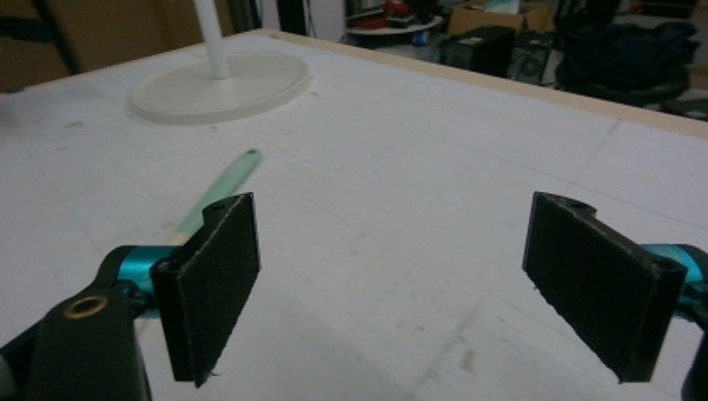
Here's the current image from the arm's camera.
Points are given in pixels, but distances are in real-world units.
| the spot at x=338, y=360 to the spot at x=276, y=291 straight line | 2.0 inches |
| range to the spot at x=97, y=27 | 58.2 inches |
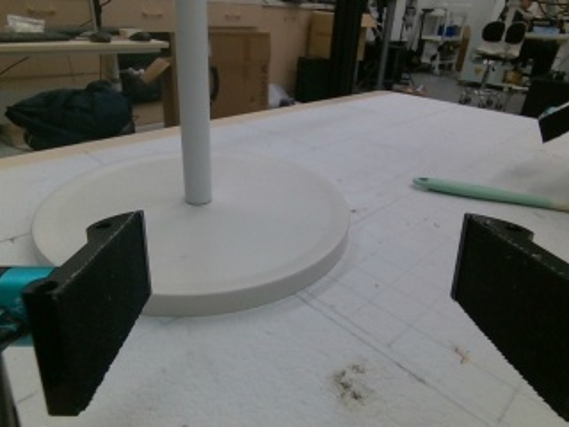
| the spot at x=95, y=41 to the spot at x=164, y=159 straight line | 54.8 inches |
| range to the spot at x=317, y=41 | 123.0 inches |
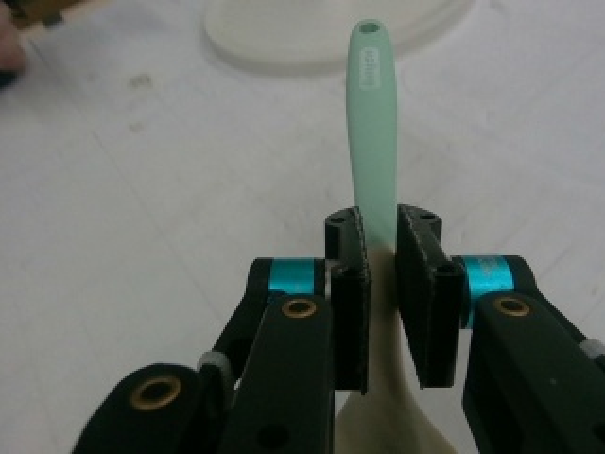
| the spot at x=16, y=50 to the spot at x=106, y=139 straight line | 5.6 inches |
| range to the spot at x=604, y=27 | 8.8 inches |
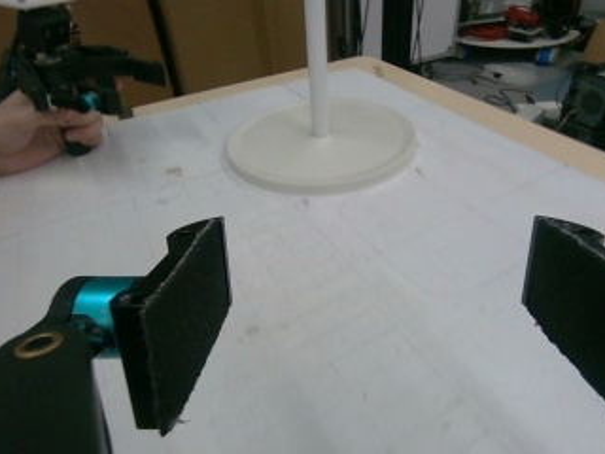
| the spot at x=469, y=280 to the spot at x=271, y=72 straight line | 71.6 inches |
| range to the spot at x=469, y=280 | 11.1 inches |
